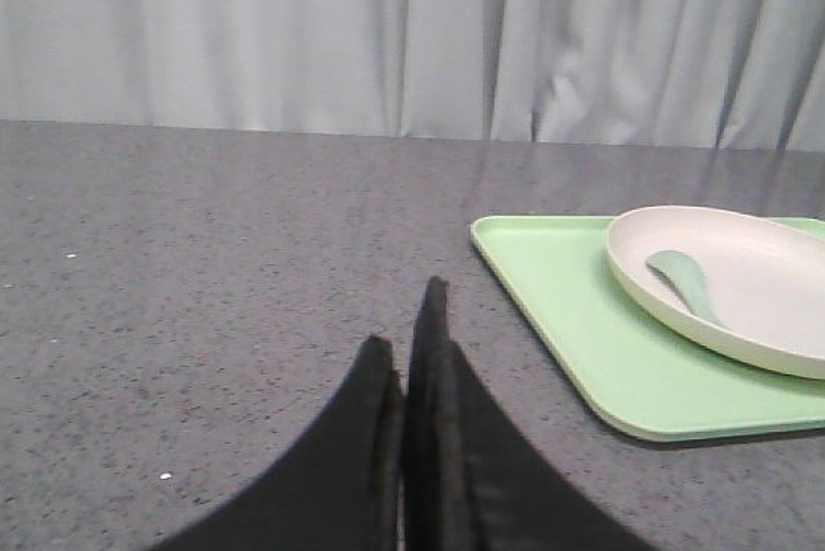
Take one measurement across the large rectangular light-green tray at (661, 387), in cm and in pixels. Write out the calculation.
Physical size ≈ 24.3 cm
Opposite edges: (478, 249), (807, 428)
Apparent size = √((807 - 478)² + (428 - 249)²) = 375 px
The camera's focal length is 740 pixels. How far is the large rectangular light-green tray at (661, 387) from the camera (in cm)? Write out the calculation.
Depth = focal length · physical size / apparent size = 740 · 24.3 / 375 = 48.0 cm
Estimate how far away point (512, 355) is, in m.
0.46
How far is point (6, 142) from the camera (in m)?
0.66
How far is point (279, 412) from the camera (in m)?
0.38
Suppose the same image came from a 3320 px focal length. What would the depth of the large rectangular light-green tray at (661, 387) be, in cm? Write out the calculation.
Depth = focal length · physical size / apparent size = 3320 · 24.3 / 375 = 215.1 cm
